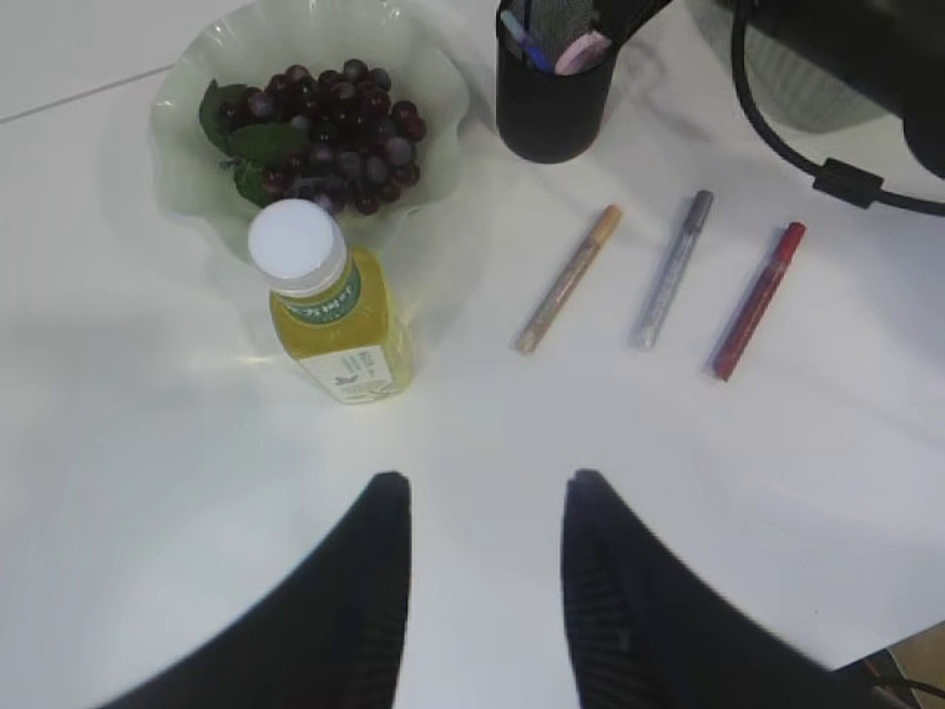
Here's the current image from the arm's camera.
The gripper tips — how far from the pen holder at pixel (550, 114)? 41.1 centimetres
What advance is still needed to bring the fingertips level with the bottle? 23.5 centimetres
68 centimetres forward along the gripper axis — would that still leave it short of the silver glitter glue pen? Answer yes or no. no
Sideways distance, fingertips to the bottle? 7.2 centimetres left
